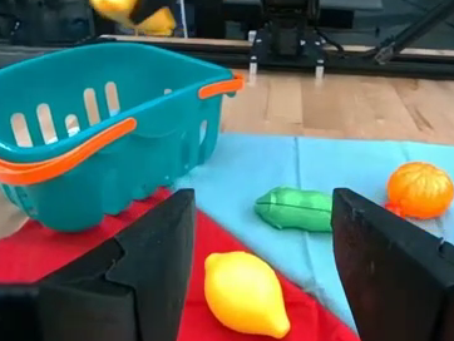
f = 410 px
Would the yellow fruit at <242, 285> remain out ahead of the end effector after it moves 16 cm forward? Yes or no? no
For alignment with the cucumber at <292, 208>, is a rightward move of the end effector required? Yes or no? yes
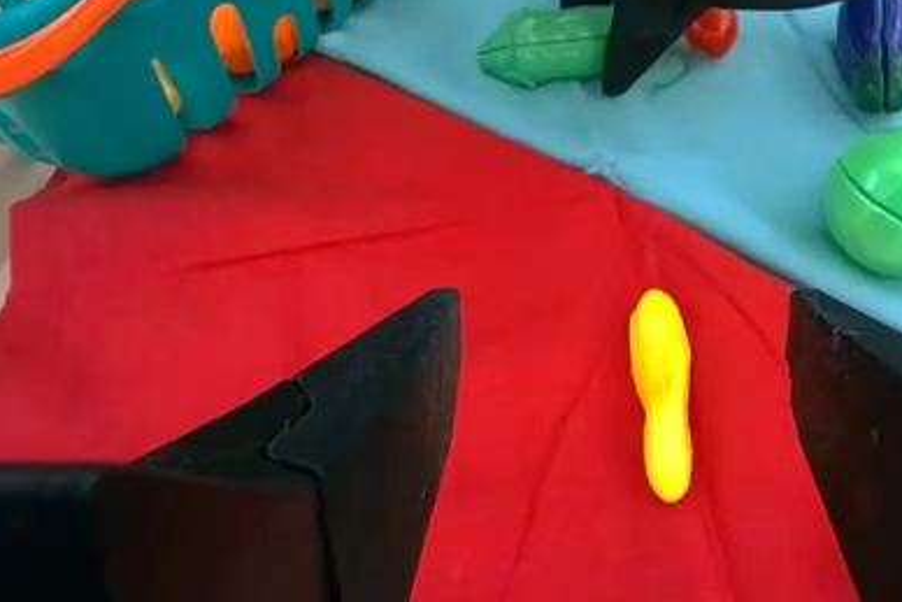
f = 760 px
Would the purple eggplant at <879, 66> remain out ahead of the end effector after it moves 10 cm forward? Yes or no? yes
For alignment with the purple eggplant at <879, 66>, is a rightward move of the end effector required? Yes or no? yes
